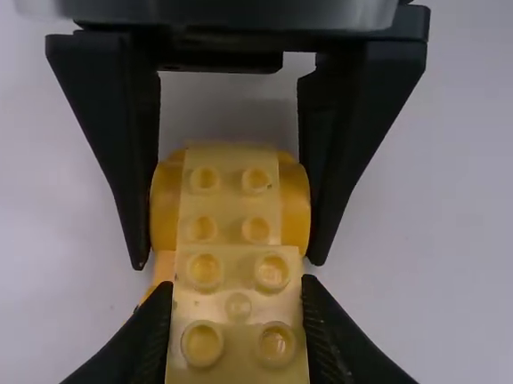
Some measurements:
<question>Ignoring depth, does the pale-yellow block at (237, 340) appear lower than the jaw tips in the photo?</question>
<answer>yes</answer>
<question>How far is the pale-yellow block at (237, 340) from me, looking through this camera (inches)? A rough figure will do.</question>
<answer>approximately 3 inches</answer>
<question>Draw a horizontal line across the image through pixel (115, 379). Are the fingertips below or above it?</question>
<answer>above</answer>
